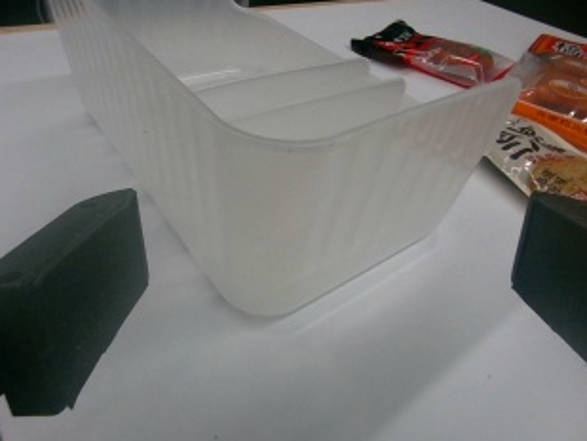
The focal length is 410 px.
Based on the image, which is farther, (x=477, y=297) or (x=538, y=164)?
(x=538, y=164)

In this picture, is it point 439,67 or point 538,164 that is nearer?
point 538,164

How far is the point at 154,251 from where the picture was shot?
193mm

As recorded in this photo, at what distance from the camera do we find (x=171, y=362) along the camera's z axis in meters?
0.154

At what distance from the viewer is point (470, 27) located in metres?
0.534

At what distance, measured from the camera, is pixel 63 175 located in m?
0.228

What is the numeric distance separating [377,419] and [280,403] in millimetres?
35

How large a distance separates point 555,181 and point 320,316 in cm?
17.8

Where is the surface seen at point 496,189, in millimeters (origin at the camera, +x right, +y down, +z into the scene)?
(131, -20, 261)

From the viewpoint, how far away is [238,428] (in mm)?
138

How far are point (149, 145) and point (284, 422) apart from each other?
0.118 m

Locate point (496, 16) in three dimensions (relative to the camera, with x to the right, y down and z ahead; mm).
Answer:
(302, -303, 600)

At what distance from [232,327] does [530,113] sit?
30.0cm

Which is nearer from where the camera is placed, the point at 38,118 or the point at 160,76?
the point at 160,76

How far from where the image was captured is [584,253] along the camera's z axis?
0.071 metres

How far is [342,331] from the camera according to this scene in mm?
171

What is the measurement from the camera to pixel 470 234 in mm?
225
